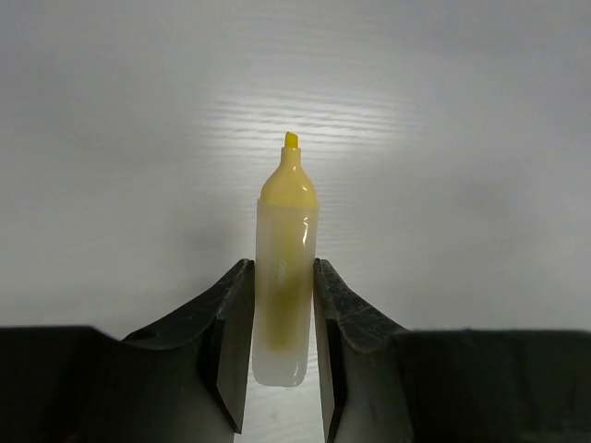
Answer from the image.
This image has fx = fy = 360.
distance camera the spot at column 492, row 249 It's roughly 9.9 inches from the lens.
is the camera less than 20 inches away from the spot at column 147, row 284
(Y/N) Y
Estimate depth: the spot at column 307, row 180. 5.3 inches.
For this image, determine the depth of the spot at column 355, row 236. It's 8.6 inches away.
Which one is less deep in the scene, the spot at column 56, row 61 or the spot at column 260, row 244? The spot at column 260, row 244 is closest.
